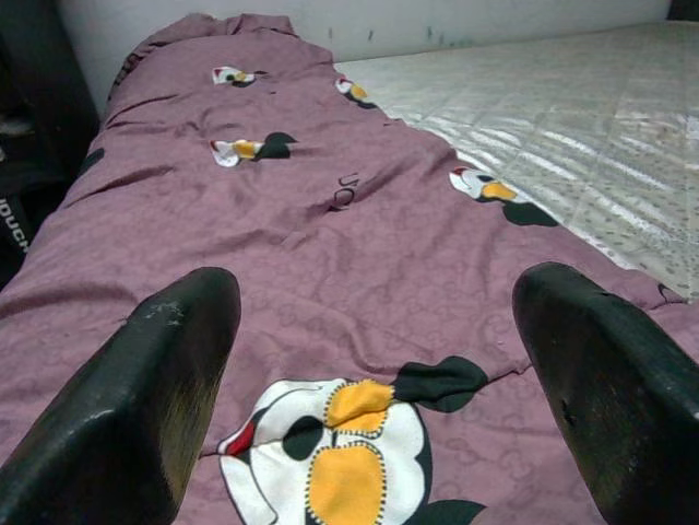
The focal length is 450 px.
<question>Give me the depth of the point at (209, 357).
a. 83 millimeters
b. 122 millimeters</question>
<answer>a</answer>
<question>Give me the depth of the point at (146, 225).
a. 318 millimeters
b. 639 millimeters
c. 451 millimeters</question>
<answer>c</answer>
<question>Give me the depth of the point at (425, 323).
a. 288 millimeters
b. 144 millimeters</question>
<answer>a</answer>
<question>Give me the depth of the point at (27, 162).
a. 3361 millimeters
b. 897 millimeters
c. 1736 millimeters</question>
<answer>b</answer>
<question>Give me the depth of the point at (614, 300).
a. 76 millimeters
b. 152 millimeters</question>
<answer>a</answer>
